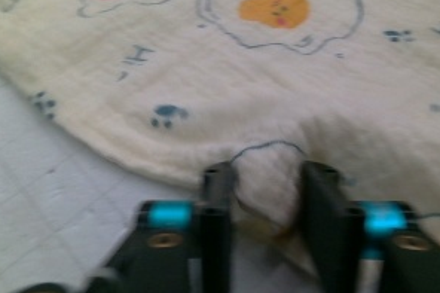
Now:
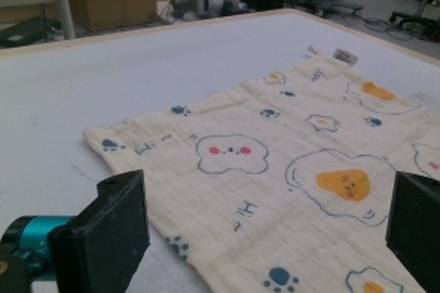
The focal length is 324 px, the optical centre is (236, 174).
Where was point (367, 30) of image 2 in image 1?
out of view
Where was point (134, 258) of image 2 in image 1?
on the gripper
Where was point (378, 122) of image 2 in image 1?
out of view
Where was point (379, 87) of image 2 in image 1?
out of view
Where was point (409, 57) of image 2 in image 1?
out of view
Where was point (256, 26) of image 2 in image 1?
out of view
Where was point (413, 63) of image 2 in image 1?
out of view
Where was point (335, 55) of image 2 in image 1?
out of view
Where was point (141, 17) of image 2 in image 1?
out of view
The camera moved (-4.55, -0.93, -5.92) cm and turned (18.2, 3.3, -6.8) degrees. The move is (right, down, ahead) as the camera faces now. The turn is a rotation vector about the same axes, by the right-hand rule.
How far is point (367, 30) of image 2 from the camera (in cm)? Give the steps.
Match in image 1: out of view, so can't triangulate
Depth: about 286.7 cm
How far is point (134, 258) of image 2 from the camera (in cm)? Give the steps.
Match in image 1: it moves with the camera, so can't triangulate
Depth: about 8.9 cm
